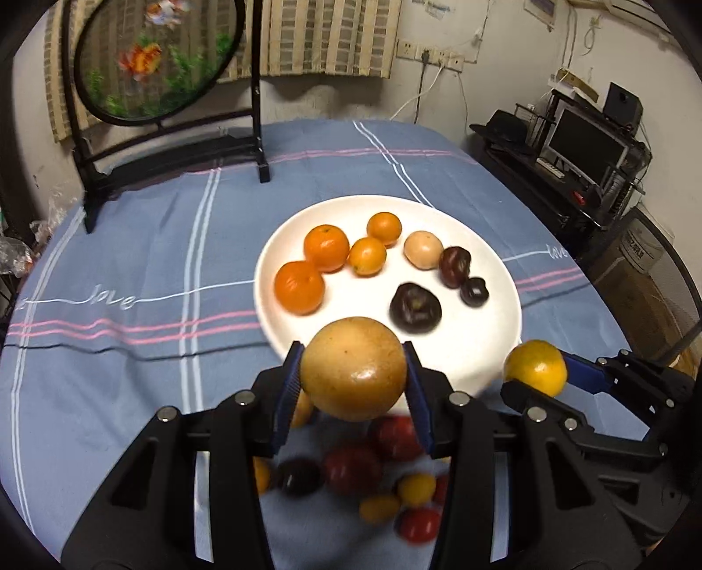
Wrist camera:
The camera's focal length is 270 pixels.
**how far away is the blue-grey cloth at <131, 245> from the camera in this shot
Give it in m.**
~0.270 metres.

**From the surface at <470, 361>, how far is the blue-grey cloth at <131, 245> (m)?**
~0.419 metres.

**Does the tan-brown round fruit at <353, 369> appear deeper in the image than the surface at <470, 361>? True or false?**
False.

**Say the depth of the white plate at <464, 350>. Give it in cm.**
~22.3 centimetres.

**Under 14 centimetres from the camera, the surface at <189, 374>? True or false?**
False.

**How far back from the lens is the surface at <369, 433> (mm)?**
~170 millimetres.

